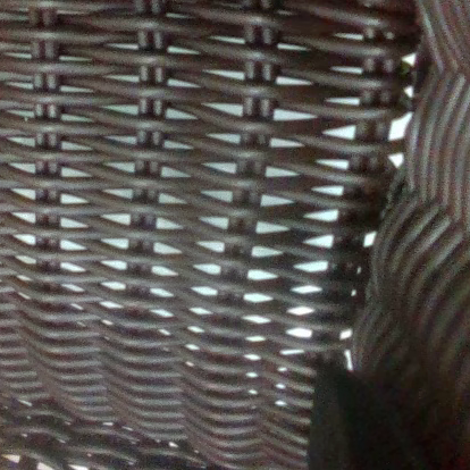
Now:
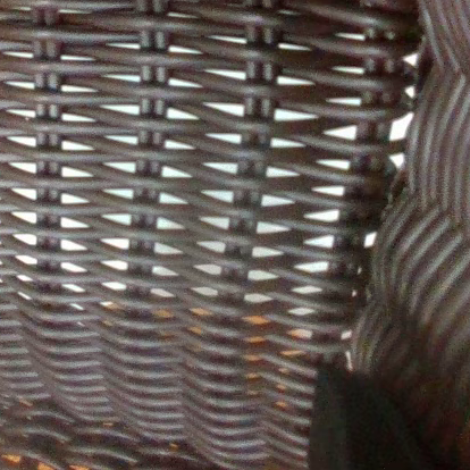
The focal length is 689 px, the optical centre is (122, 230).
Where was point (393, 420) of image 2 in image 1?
on the gripper
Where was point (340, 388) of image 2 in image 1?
on the gripper
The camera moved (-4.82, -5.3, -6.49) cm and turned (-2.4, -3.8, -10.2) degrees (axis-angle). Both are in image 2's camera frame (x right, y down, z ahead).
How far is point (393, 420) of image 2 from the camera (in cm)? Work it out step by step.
In image 1: it moves with the camera, so can't triangulate
Estimated depth ~ 10.3 cm
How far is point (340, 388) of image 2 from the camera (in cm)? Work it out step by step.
In image 1: it moves with the camera, so can't triangulate
Estimated depth ~ 11.3 cm
